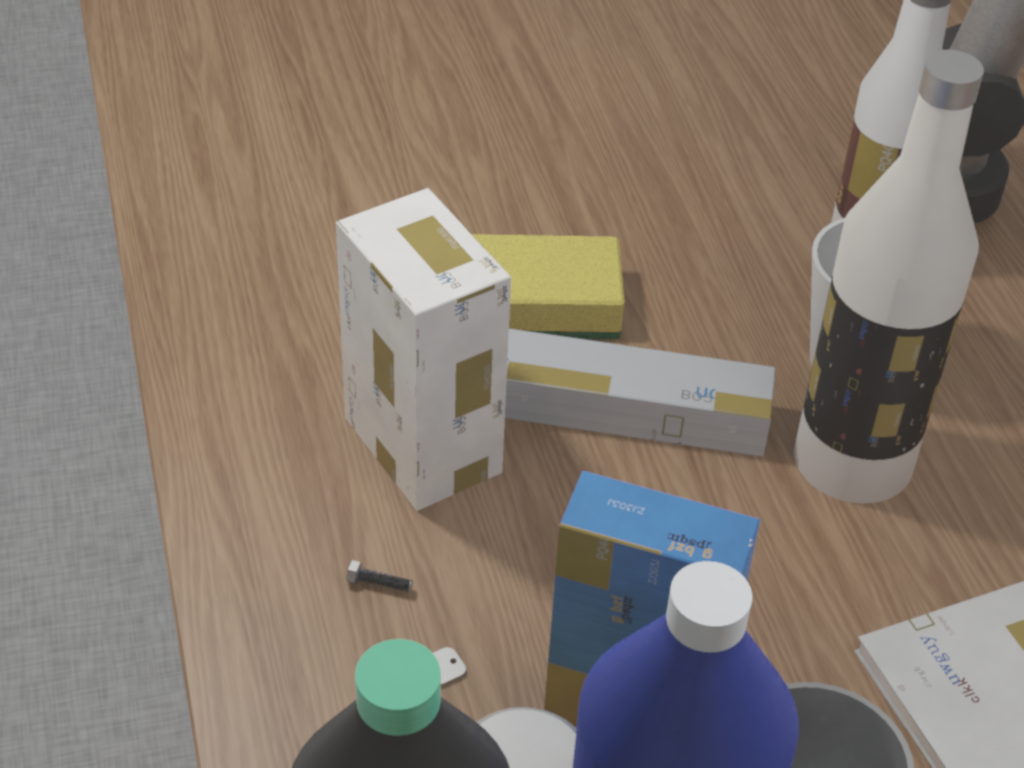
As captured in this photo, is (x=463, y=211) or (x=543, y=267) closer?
(x=543, y=267)

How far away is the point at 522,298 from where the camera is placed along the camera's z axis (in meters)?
1.163

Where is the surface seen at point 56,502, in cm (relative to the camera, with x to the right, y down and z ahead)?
(-56.5, 14.7, 217.0)

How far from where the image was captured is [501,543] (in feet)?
3.476

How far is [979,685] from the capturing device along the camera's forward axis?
3.219ft

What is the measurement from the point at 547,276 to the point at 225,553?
293mm

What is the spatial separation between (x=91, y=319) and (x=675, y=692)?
1.871 metres

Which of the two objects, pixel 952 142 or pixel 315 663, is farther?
pixel 315 663

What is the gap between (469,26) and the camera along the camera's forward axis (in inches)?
56.99

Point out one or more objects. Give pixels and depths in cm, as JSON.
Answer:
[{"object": "bottle", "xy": [894, 301], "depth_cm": 97.4}]

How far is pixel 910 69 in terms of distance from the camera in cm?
113.1

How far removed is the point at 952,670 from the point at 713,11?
0.686 meters

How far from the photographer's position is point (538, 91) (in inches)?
54.60

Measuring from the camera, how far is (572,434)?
112.5 cm

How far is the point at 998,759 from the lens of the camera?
0.947 m

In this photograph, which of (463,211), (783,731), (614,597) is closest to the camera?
(783,731)

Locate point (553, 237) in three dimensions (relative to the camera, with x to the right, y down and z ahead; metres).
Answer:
(0.029, -0.101, 1.208)

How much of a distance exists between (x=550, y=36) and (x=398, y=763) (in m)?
0.924
